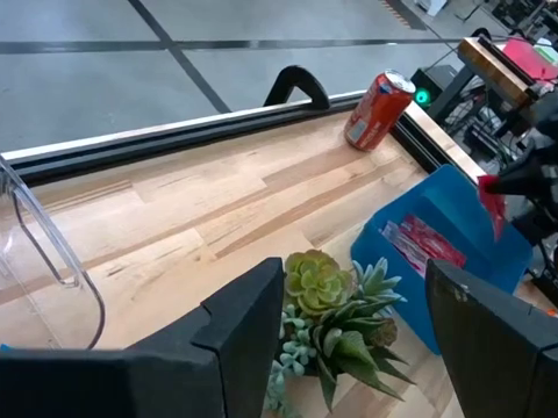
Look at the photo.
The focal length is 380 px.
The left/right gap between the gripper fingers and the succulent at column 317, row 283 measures 1.6 cm to the left.
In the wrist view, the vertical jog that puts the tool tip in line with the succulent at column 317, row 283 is 11.1 cm down.
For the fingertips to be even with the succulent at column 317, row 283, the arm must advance 18.4 cm.
